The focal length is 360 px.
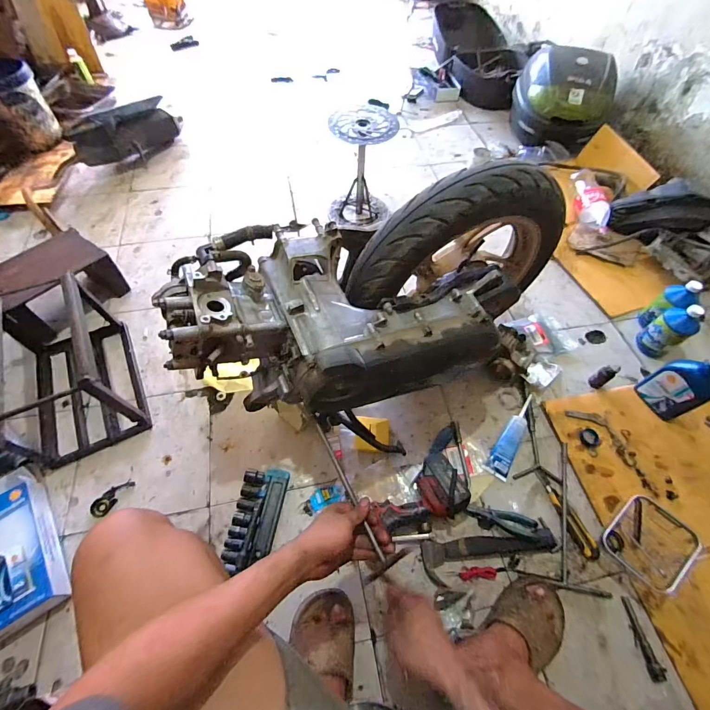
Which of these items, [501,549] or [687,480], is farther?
[687,480]

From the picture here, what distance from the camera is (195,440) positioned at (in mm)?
891

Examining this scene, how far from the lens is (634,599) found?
30.07 inches

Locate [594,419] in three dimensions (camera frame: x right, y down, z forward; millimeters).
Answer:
(632, 170, 946)

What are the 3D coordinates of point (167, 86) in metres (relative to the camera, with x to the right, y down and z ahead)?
(-1.076, -1.538, 2.050)

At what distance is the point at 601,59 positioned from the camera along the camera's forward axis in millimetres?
1484

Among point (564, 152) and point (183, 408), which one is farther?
point (564, 152)

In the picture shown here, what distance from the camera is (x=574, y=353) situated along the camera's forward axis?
3.550 feet

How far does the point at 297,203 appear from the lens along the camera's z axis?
1.446m

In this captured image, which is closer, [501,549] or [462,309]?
[462,309]

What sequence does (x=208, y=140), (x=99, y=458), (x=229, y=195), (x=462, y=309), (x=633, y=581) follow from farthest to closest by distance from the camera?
(x=208, y=140), (x=229, y=195), (x=99, y=458), (x=633, y=581), (x=462, y=309)

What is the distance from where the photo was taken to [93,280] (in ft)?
3.702

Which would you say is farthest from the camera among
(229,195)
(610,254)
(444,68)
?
(444,68)

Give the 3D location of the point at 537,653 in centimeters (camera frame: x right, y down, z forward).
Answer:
(32.0, 52.5, 62.9)

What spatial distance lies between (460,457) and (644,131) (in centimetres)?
181.1

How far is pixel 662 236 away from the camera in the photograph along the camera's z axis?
1270 millimetres

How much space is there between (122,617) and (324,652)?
1.254 ft

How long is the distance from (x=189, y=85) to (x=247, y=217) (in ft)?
4.375

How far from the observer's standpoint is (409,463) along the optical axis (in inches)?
34.66

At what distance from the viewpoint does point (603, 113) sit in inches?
57.69

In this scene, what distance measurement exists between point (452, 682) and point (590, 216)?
1.569 metres

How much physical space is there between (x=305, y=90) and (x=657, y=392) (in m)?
2.219

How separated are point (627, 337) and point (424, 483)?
2.841 feet
